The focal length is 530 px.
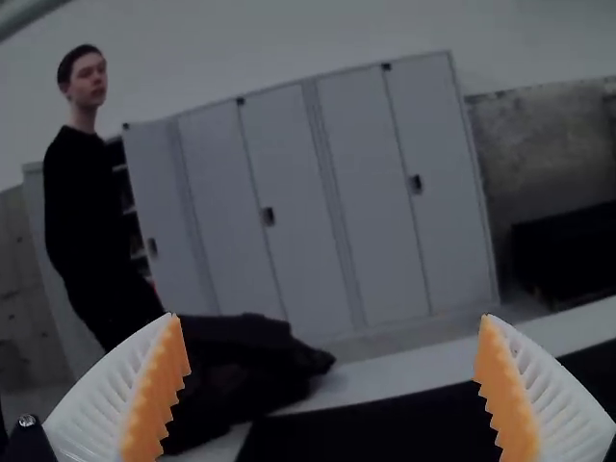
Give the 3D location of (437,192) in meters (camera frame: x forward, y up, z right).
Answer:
(3.521, 0.327, 0.684)

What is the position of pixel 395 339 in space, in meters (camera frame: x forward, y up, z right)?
(3.546, -0.670, 0.402)

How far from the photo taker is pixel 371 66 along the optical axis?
3384mm

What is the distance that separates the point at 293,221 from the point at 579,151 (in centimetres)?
243.4

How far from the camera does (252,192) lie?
3620 mm

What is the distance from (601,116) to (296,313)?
2.994 m

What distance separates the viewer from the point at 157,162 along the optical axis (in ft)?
11.113

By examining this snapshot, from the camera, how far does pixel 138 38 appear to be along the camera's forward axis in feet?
12.985

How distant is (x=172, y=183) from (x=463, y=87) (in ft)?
7.611

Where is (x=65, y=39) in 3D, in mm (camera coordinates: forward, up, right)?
(3992, 1875, -2524)

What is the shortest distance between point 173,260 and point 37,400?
2.023 metres

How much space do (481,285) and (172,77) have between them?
2.921m

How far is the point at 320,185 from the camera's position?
3.575m

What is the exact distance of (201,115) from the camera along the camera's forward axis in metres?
3.548

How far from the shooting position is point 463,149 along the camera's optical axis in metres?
3.449

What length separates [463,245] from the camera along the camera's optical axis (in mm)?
3574

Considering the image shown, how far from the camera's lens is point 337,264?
12.039ft

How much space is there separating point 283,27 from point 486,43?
1631mm
